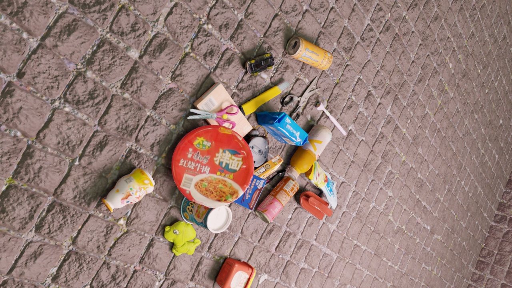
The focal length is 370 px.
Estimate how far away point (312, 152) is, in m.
1.09
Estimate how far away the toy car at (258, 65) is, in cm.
97.2
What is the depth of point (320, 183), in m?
1.18
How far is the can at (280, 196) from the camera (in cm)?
108.9
